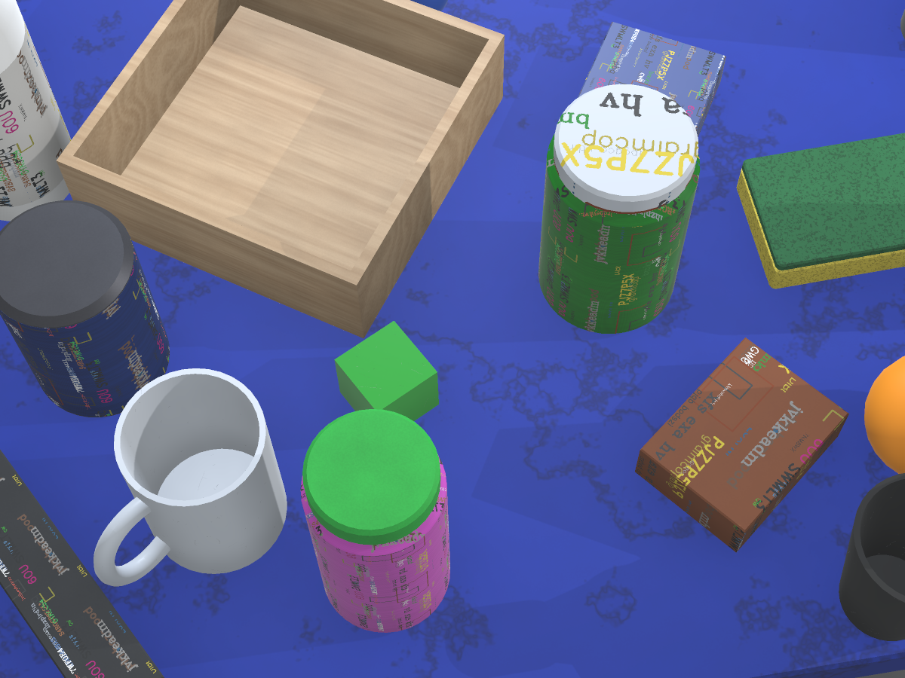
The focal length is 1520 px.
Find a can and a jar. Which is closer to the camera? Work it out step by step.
Can: at (80, 306), depth ~ 73.6 cm
Jar: at (378, 519), depth ~ 65.4 cm
Comparison: 65.4 < 73.6
Closer to the camera: jar
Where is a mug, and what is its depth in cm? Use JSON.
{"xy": [190, 460], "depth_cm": 81.3}
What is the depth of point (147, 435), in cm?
76.2
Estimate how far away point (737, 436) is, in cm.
78.7
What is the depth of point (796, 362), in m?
0.841
